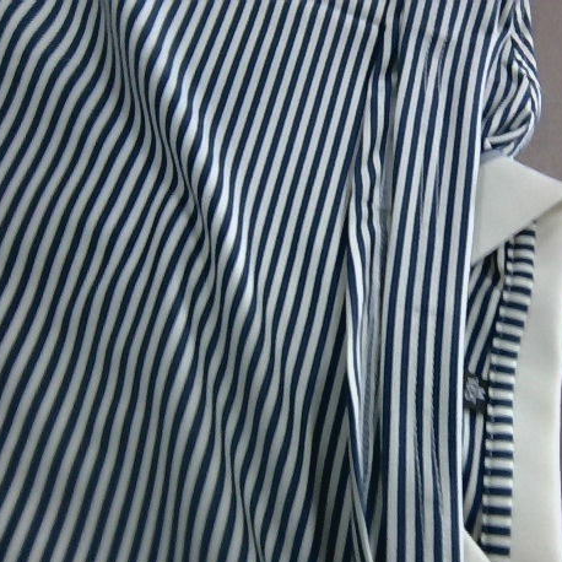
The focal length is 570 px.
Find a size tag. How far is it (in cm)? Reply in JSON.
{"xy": [476, 395], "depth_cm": 22.3}
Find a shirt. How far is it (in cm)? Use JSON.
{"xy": [271, 263], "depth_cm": 21.4}
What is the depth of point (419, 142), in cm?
23.3
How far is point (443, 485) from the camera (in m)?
0.198
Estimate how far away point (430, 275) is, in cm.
21.8
